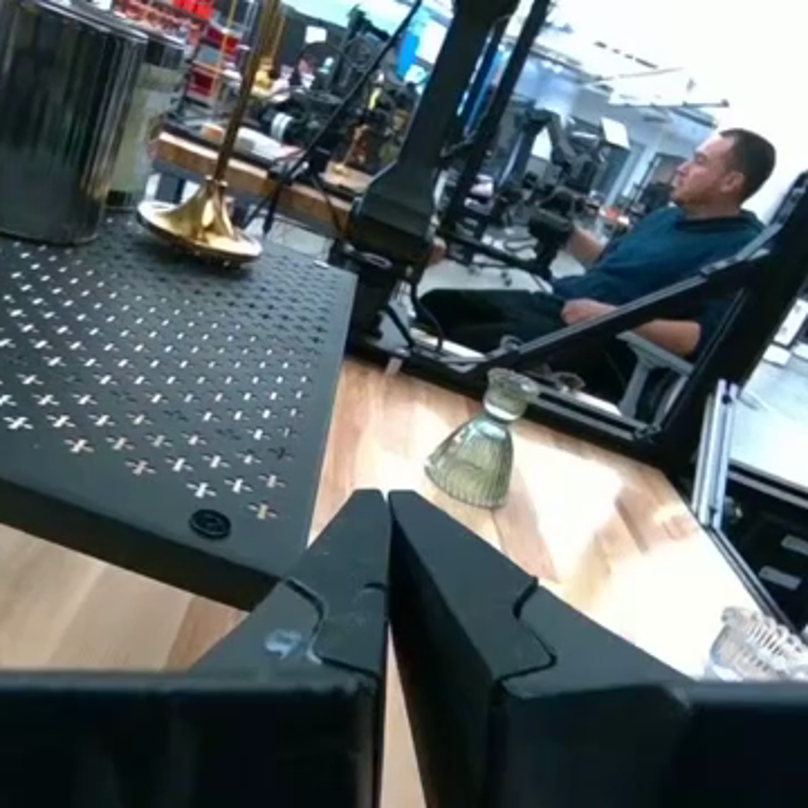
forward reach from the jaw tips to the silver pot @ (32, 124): 21.4 cm
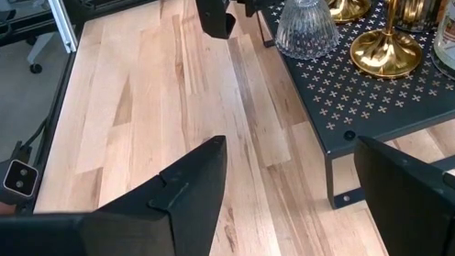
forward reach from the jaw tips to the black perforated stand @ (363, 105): 14.8 cm
